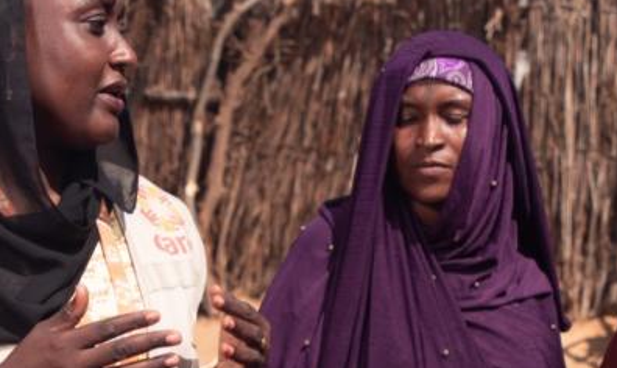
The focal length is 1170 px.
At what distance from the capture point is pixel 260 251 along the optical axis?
9.47 m

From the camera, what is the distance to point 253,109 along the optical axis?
9203mm

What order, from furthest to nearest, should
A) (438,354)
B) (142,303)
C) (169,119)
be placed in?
(169,119) → (438,354) → (142,303)

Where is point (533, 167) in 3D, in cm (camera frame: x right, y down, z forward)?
(66, -5, 346)

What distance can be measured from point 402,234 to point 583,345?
18.5 ft

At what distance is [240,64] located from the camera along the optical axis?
899cm

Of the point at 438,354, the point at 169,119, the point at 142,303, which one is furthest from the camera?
the point at 169,119

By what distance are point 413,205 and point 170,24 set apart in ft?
18.6

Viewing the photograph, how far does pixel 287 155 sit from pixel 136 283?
281 inches

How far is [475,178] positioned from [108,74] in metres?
1.45

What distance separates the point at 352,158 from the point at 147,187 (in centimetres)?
679

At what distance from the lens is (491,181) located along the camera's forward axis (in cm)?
332

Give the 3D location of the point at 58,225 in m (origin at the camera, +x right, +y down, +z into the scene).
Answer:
(-0.42, 0.07, 1.95)

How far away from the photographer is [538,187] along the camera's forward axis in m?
3.45

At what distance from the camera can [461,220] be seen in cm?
326

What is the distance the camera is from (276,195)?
30.7ft

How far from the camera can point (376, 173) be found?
328cm

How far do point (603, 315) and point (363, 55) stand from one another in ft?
8.93

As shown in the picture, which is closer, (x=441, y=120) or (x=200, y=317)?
(x=441, y=120)

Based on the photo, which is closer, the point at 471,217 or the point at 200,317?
the point at 471,217

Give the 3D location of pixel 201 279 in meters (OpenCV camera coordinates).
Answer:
(-0.21, 0.19, 2.32)

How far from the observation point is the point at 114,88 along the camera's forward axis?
6.89 ft

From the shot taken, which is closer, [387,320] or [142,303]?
[142,303]
